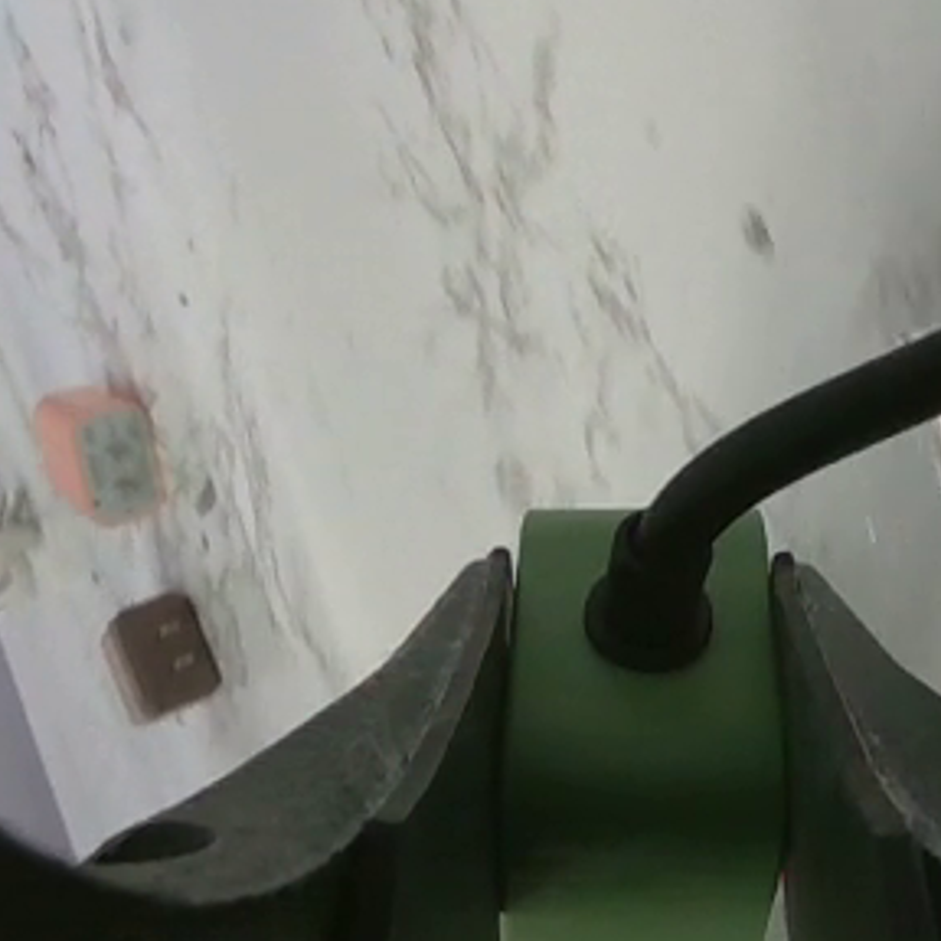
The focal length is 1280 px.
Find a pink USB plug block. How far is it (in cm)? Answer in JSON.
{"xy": [93, 429], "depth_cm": 43.4}
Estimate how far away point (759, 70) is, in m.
0.185
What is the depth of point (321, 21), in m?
0.279
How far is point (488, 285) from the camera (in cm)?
25.7
